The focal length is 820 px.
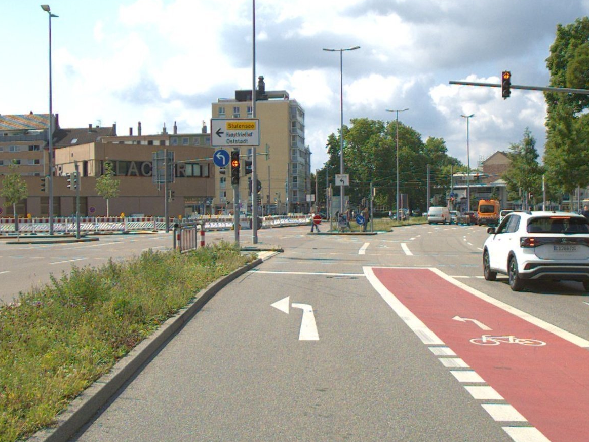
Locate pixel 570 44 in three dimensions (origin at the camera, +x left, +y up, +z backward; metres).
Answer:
(-21.81, 13.30, -64.64)

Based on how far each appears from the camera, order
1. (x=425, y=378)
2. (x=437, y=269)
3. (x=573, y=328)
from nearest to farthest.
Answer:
(x=425, y=378) < (x=573, y=328) < (x=437, y=269)

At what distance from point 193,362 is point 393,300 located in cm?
669

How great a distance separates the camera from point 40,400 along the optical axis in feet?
19.3

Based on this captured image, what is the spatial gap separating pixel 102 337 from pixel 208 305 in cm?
457

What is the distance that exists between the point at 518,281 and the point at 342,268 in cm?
678

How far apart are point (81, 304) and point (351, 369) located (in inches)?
133

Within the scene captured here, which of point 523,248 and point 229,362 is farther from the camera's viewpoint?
point 523,248

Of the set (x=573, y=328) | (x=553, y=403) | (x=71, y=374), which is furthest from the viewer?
(x=573, y=328)

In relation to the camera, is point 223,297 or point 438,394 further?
point 223,297

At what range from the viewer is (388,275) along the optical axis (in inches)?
779

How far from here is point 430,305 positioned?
533 inches

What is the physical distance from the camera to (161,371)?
7761 millimetres

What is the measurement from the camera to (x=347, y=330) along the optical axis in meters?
10.6

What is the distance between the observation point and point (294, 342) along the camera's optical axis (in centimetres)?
965

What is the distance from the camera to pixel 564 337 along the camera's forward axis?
1018 cm

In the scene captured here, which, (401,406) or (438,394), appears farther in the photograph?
(438,394)

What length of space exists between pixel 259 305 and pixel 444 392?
6.37 m

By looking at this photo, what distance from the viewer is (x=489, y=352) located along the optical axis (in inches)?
361

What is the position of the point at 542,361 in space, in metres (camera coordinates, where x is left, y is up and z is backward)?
(-2.60, -1.40, -8.64)

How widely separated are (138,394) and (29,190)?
6679 centimetres

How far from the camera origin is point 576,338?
10238 mm

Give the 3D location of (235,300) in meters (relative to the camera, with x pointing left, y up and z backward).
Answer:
(1.00, -1.28, -13.89)
